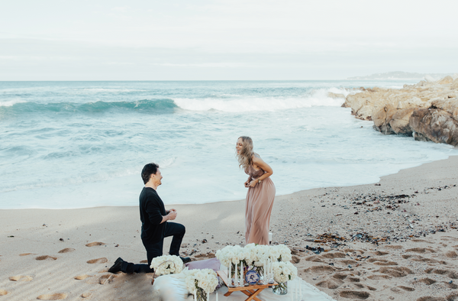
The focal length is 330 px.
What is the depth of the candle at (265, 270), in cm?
317.5
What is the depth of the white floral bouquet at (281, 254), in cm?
320.5
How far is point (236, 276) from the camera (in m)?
3.127
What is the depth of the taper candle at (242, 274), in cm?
312.9
